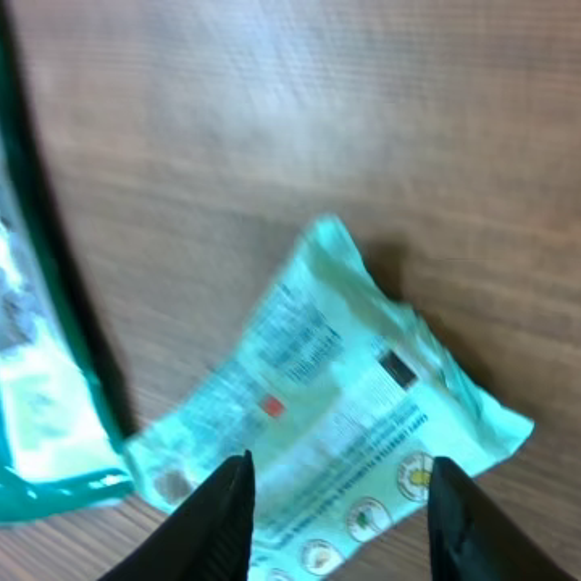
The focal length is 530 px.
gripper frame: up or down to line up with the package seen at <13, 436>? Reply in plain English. Move down.
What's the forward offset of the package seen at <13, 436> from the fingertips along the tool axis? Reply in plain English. Something like 11.3 cm.
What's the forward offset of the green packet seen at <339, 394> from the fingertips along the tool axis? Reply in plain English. Something like 4.6 cm.
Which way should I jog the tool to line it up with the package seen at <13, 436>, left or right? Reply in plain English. Pretty sure it's left.
